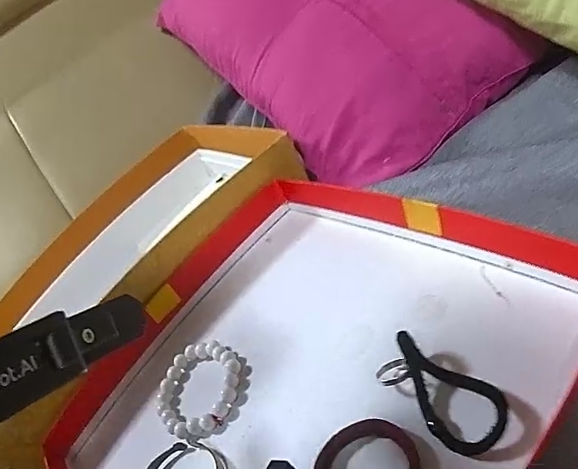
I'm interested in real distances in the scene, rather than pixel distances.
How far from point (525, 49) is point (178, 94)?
0.38 metres

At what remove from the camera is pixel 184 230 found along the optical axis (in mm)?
330

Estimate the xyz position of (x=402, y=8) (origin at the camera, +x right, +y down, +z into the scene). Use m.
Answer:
(0.086, -0.206, 0.380)

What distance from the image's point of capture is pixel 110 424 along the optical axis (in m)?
0.29

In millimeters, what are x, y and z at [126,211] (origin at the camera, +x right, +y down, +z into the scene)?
(-156, -28, 437)

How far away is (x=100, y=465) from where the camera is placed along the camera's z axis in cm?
26.6

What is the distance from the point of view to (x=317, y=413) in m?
0.21

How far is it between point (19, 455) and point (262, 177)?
0.27 m

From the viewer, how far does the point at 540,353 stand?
0.598ft

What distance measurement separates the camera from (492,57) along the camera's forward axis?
37.1cm

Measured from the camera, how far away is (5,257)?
0.47 metres

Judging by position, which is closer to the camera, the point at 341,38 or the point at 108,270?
the point at 341,38

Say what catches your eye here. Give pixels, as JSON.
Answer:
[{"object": "small silver ring", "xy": [392, 372]}, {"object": "black hair tie", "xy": [473, 413]}]

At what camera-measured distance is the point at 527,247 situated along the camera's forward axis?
212mm

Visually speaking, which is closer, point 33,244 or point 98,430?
point 98,430

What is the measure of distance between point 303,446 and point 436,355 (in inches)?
2.98

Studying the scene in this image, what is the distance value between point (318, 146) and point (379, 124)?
0.166 ft

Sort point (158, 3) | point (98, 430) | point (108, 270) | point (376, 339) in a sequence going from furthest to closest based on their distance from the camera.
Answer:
1. point (158, 3)
2. point (108, 270)
3. point (98, 430)
4. point (376, 339)
